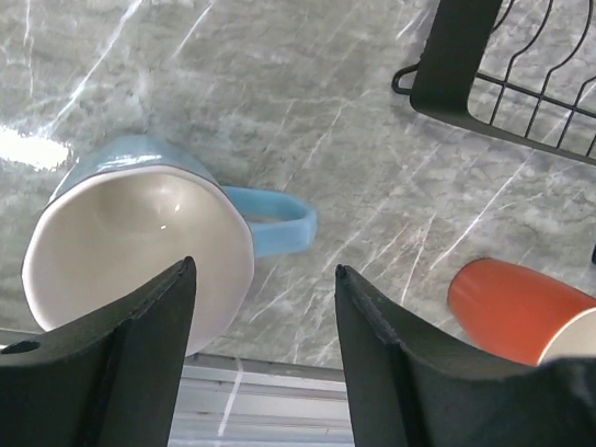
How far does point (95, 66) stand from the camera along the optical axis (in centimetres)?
22.4

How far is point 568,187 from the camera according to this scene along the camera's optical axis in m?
0.384

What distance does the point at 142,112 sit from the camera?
24.0 centimetres

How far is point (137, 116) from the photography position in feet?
0.787

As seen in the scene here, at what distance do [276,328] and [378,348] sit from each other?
0.817 ft

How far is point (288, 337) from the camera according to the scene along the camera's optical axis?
333 millimetres

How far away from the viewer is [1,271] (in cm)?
24.2

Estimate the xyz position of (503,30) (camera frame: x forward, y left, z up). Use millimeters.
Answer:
(305, -145, 137)

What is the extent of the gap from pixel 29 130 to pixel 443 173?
0.907 ft

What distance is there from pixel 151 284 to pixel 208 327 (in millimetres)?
67

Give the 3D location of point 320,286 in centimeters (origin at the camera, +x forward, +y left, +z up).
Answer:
(32.6, -1.7, -4.8)

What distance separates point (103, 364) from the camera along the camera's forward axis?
0.247 ft

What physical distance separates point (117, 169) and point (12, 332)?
0.183m

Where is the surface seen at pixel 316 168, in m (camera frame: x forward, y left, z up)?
(0.291, -0.012, 0.037)

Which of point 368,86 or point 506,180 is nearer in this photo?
point 368,86

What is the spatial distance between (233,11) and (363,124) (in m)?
0.109

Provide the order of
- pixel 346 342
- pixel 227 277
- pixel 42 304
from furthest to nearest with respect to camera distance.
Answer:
pixel 227 277 > pixel 42 304 > pixel 346 342

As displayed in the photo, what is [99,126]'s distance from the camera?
23.5 centimetres

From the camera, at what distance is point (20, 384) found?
0.051 metres

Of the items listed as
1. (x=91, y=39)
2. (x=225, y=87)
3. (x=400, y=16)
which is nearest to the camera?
(x=91, y=39)

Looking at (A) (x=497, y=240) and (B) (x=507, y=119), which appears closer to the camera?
(B) (x=507, y=119)

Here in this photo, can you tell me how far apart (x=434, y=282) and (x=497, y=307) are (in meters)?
0.056

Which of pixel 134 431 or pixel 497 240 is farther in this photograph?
pixel 497 240
